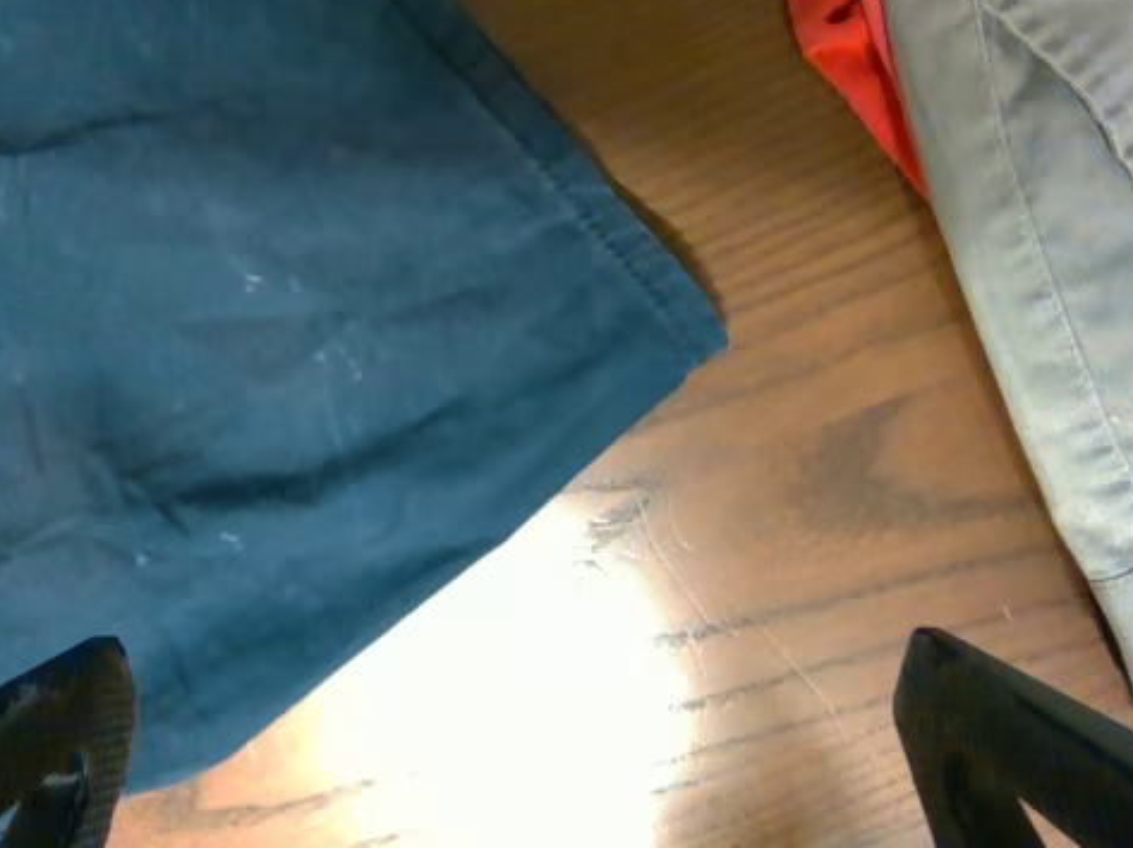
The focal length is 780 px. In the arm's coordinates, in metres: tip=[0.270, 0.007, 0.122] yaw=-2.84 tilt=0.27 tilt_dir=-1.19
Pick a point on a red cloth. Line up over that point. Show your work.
Red cloth: at (841, 49)
Where the gripper would land: (521, 460)
Offset right in the picture ≈ 0.081 m
Offset up in the picture ≈ 0.111 m
Picture right, in the arm's axes = (cos(yaw), sin(yaw)) = (cos(-2.84), sin(-2.84)) = (-0.955, -0.297)
Picture up, in the arm's axes = (-sin(yaw), cos(yaw)) = (0.297, -0.955)
Move = offset right × picture right + offset up × picture up = 0.081 × (-0.955, -0.297) + 0.111 × (0.297, -0.955) = (-0.044, -0.130) m
Goal = tip + move = (0.270, 0.007) + (-0.044, -0.130) = (0.226, -0.123) m
Distance to move = √((-0.044)² + (-0.130)²) = 0.137 m
Lined up already (within 0.02 m)? 0.137 ≥ 0.02, so no
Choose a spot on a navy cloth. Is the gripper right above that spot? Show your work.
Navy cloth: at (219, 300)
Where the gripper would land: (521, 460)
Offset right in the picture ≈ -0.087 m
Offset up in the picture ≈ 0.047 m
Picture right, in the arm's axes = (cos(yaw), sin(yaw)) = (cos(-2.84), sin(-2.84)) = (-0.955, -0.297)
Picture up, in the arm's axes = (-sin(yaw), cos(yaw)) = (0.297, -0.955)
Move = offset right × picture right + offset up × picture up = -0.087 × (-0.955, -0.297) + 0.047 × (0.297, -0.955) = (0.097, -0.019) m
Goal = tip + move = (0.270, 0.007) + (0.097, -0.019) = (0.367, -0.012) m
Distance to move = √(0.097² + (-0.019)²) = 0.099 m
Lined up (within 0.02 m)? 0.099 ≥ 0.02, so no
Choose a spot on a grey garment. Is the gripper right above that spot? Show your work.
Grey garment: at (1093, 92)
Where the gripper would land: (521, 460)
Offset right in the picture ≈ 0.135 m
Offset up in the picture ≈ 0.097 m
Picture right, in the arm's axes = (cos(yaw), sin(yaw)) = (cos(-2.84), sin(-2.84)) = (-0.955, -0.297)
Picture up, in the arm's axes = (-sin(yaw), cos(yaw)) = (0.297, -0.955)
Move = offset right × picture right + offset up × picture up = 0.135 × (-0.955, -0.297) + 0.097 × (0.297, -0.955) = (-0.100, -0.133) m
Goal = tip + move = (0.270, 0.007) + (-0.100, -0.133) = (0.170, -0.126) m
Distance to move = √((-0.100)² + (-0.133)²) = 0.166 m
Lined up (within 0.02 m)? 0.166 ≥ 0.02, so no
